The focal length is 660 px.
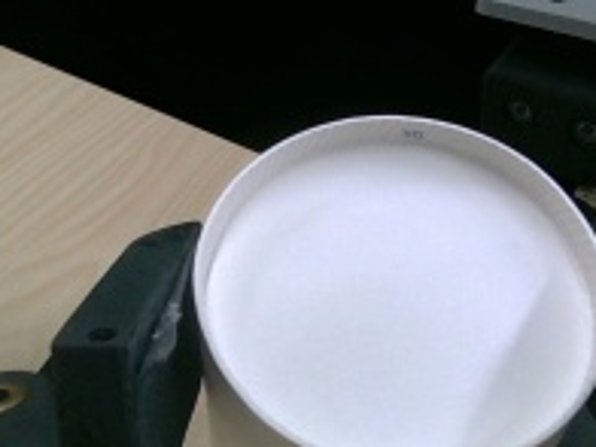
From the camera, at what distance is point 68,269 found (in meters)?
0.350

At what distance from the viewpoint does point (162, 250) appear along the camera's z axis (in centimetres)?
9.2

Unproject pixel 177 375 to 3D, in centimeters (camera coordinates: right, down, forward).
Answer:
(-1.5, 1.9, 8.2)

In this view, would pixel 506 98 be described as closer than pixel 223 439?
No

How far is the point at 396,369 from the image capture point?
8.0 cm

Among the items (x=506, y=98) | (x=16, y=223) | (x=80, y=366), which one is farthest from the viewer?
(x=16, y=223)

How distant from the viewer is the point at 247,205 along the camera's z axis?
89 millimetres

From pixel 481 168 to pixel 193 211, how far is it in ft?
1.155

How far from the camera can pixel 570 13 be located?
179mm

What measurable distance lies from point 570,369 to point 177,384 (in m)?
0.048

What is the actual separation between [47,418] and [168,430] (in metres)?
0.019

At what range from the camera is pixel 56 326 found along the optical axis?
31.5 cm

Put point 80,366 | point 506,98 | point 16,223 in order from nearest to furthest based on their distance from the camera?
point 80,366
point 506,98
point 16,223

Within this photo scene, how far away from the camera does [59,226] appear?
375 mm

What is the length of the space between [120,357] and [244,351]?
0.017 metres

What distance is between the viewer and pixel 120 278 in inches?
3.33

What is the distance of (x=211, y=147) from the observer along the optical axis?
0.511m

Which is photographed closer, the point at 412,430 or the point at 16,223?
the point at 412,430

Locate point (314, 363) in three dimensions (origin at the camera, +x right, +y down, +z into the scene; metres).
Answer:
(0.002, 0.017, 0.081)

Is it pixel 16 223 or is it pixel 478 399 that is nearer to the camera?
pixel 478 399

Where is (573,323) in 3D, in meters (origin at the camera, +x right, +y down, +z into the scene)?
(0.035, 0.013, 0.081)

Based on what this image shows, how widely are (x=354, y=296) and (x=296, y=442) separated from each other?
21mm
